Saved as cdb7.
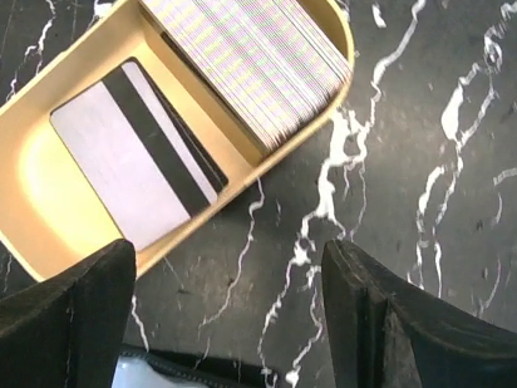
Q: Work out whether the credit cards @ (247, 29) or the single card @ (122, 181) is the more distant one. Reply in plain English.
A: Checking the credit cards @ (247, 29) against the single card @ (122, 181), the farther from the camera turns out to be the single card.
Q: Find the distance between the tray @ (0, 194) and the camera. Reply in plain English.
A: From where the picture was taken, the tray @ (0, 194) is about 24.6 cm away.
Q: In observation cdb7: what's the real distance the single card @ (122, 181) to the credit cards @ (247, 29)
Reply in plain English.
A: The single card @ (122, 181) and the credit cards @ (247, 29) sit about 10.7 cm from each other.
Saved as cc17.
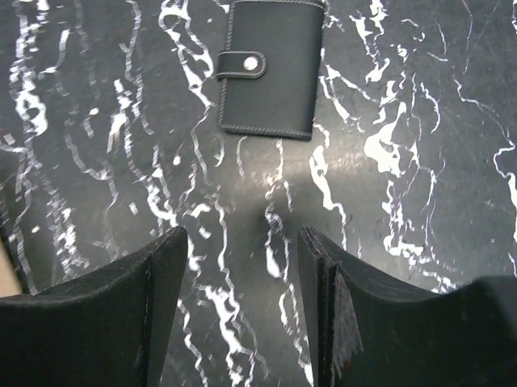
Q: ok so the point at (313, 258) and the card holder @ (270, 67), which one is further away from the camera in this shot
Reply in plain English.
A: Between the point at (313, 258) and the card holder @ (270, 67), the greater distance from the camera belongs to the card holder @ (270, 67).
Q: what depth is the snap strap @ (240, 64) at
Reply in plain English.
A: Judging by eye, the snap strap @ (240, 64) is 24.7 cm from the camera.
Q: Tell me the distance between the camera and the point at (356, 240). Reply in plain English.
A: Judging by eye, the point at (356, 240) is 26.2 cm from the camera.
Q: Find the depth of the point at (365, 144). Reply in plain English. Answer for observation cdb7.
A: The point at (365, 144) has a depth from the camera of 26.2 cm.
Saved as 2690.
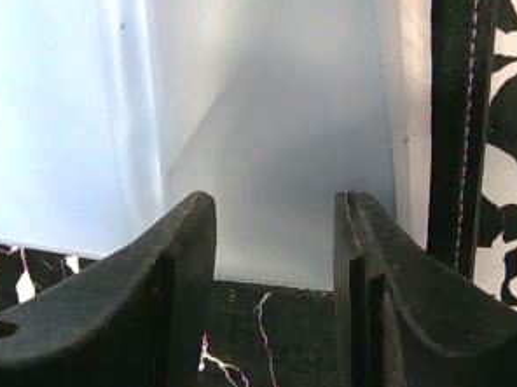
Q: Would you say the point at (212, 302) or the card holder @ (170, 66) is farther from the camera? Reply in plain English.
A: Comparing how far the point at (212, 302) and the card holder @ (170, 66) are from the camera, the farther is the point at (212, 302).
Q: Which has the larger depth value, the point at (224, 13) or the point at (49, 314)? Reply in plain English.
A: From the camera's viewpoint, the farther of the point at (224, 13) and the point at (49, 314) is the point at (224, 13).
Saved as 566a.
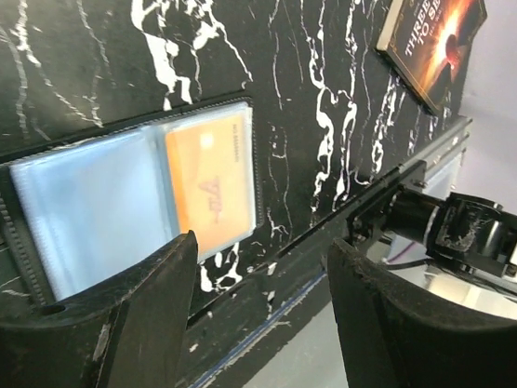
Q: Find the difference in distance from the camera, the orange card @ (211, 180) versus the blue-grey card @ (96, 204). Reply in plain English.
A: Subtracting the depth of the blue-grey card @ (96, 204) from that of the orange card @ (211, 180) gives 4.8 cm.
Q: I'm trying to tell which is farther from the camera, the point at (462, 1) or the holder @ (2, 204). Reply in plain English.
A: Depth comparison of the point at (462, 1) and the holder @ (2, 204): the farther is the point at (462, 1).
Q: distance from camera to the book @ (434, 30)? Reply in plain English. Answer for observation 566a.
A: Looking through the camera, the book @ (434, 30) is about 40.5 cm away.
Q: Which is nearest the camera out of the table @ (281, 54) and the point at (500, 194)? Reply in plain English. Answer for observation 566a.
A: Of the point at (500, 194) and the table @ (281, 54), the one nearer the lens is the table @ (281, 54).
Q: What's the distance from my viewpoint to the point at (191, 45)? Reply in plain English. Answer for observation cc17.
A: The range from the camera to the point at (191, 45) is 27.2 cm.
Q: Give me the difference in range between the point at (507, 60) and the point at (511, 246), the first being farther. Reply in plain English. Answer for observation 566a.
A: How much farther the point at (507, 60) is than the point at (511, 246) from the camera: 19.1 cm.
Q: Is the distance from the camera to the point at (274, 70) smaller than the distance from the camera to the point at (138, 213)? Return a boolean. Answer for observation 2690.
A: true
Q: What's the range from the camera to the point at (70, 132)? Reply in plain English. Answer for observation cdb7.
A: The point at (70, 132) appears at a camera distance of 25.9 cm.
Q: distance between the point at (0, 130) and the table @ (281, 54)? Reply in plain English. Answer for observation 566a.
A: The point at (0, 130) and the table @ (281, 54) are 17.8 cm apart.
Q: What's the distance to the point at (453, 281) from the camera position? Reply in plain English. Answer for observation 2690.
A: The distance from the camera to the point at (453, 281) is 9.2 cm.
